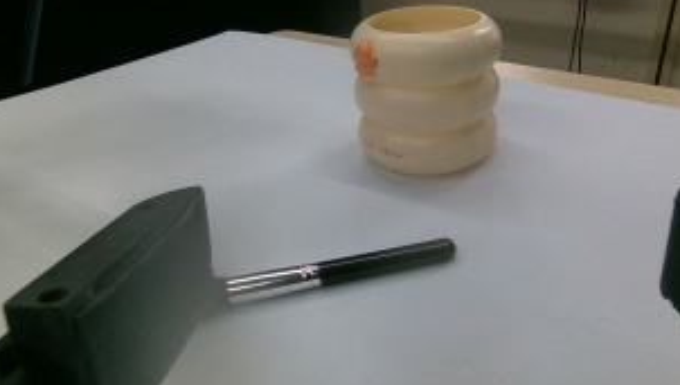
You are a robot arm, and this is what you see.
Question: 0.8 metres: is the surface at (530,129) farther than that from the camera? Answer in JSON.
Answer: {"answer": false}

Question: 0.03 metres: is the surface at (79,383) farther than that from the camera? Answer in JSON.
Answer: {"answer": true}

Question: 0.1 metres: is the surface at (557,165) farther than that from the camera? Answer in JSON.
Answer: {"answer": true}

